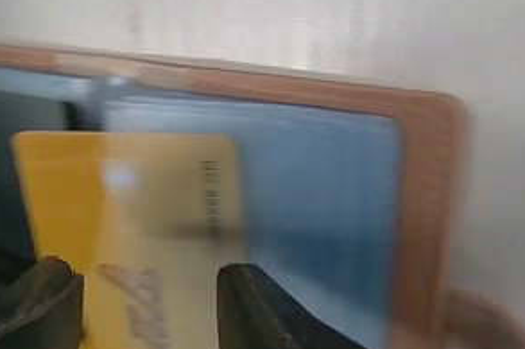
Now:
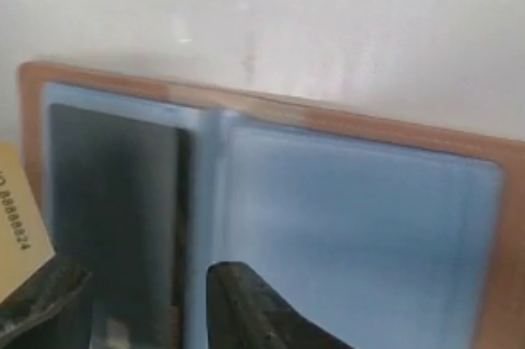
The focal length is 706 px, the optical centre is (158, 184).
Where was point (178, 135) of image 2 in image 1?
[66, 108]
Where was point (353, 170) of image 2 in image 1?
[245, 136]
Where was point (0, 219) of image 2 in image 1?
moved
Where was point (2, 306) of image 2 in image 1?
on the gripper
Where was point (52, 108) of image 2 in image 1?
out of view
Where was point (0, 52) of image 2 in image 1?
out of view
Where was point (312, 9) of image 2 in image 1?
out of view
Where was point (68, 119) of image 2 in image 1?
out of view
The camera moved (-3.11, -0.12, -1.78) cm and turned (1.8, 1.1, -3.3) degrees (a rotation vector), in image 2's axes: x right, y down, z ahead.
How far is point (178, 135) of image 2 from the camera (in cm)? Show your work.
Match in image 1: (66, 108)
Lens distortion: small
With the camera's turn undone = (66, 108) rotated by (-1.8, -1.1, 3.3) degrees = (56, 125)
Shift in x = 56 - 178 = -122 px
Pixels from centre = 56 - 158 = -102 px
Depth = (focal length * move right - pixels from centre * move ahead) / shift = (706 * (-3.11) - (-102) * (-1.78)) / (-122) = (-2195.66 - 181.56) / (-122) = -2377.22 / (-122) = 19.5 cm
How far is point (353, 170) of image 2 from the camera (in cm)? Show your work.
Match in image 1: (245, 136)
Lens distortion: small
With the camera's turn undone = (245, 136) rotated by (-1.8, -1.1, 3.3) degrees = (233, 163)
Shift in x = 233 - 353 = -120 px
Pixels from centre = 233 - 158 = 75 px
Depth = (focal length * move right - pixels from centre * move ahead) / shift = (706 * (-3.11) - 75 * (-1.78)) / (-120) = (-2195.66 - (-133.5)) / (-120) = -2062.16 / (-120) = 17.2 cm
